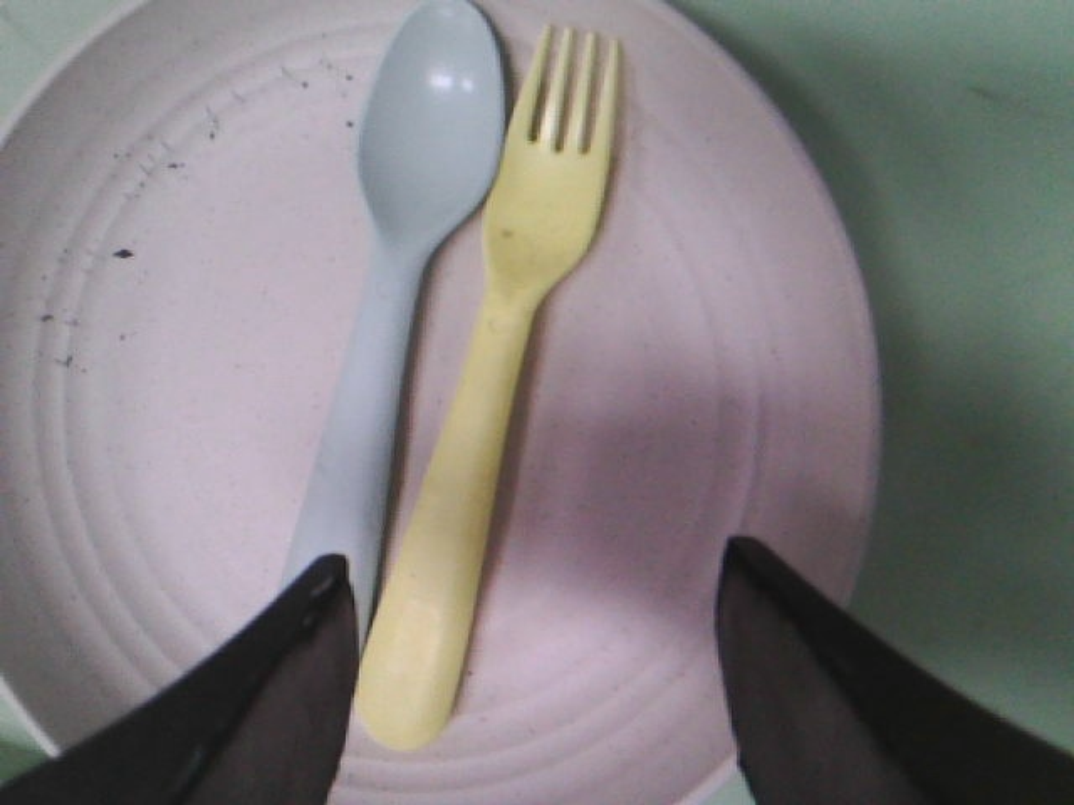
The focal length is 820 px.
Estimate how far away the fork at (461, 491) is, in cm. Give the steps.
Real span: about 15.6 cm
Endpoints: (388, 745), (594, 34)
Apparent span = sqrt((594 - 388)^2 + (745 - 34)^2) = 740 px
Distance from the camera = focal length * real span / apparent span = 820 * 15.6 / 740 = 17.3 cm
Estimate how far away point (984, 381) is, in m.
0.177
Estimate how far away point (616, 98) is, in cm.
17.6
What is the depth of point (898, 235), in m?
0.180
